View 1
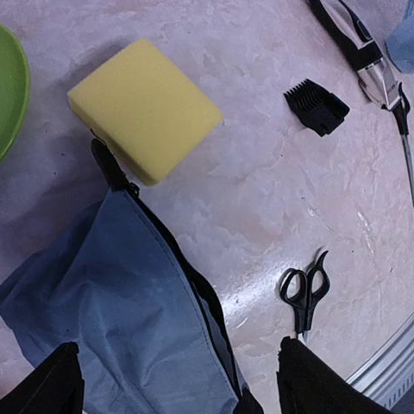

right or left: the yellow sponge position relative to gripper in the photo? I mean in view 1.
left

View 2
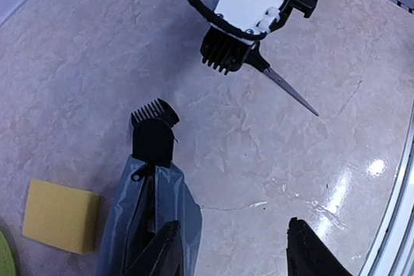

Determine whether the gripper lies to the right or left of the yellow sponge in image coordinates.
right

